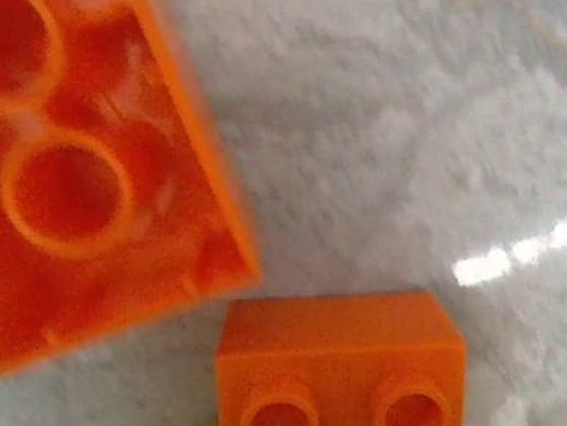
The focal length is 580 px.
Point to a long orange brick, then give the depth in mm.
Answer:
(34, 143), 64 mm

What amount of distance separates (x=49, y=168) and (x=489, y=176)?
61 mm

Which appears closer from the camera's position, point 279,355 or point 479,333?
point 279,355

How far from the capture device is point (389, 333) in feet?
0.24

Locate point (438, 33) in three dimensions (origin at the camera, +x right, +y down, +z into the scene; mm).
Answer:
(22, -25, 81)

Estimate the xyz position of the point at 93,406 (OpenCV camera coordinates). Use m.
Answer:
(-0.029, 0.030, 0.091)

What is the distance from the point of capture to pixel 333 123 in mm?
83

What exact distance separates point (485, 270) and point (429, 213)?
14 millimetres

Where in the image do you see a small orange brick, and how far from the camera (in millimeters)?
[343, 409], 70 millimeters

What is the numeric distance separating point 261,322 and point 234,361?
1.1 centimetres

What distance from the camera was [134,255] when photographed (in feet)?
0.25

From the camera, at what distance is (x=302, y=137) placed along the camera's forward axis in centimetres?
8.4

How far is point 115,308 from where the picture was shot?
0.07 m

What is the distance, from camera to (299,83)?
82 mm

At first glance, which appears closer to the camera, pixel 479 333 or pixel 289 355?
pixel 289 355

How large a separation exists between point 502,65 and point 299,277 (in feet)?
0.14

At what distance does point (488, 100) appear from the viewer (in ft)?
0.27

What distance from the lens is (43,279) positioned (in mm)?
77
